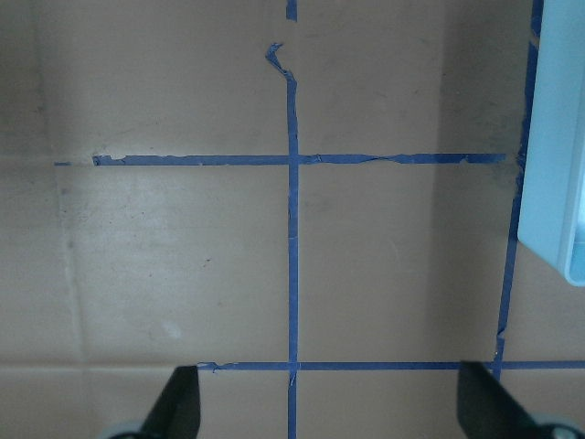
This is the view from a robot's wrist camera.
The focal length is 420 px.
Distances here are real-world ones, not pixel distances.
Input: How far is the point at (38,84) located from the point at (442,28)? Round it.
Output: About 41 centimetres
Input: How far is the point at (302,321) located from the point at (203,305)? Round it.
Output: About 11 centimetres
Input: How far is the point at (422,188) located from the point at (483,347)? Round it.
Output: About 20 centimetres
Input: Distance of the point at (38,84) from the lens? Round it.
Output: About 43 centimetres
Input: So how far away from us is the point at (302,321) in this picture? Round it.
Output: About 48 centimetres
